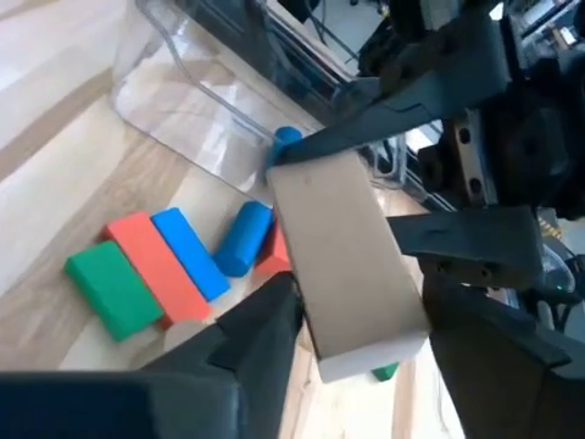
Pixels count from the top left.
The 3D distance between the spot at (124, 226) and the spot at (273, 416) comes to 230 millimeters.
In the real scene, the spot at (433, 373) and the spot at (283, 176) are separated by 377 millimeters, point to point.
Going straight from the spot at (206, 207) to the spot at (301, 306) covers 255 millimeters.
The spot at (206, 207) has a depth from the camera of 346 millimeters.
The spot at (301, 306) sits 105 millimeters from the camera.
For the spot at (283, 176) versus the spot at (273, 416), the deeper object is the spot at (283, 176).
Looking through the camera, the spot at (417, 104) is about 129 millimeters away.
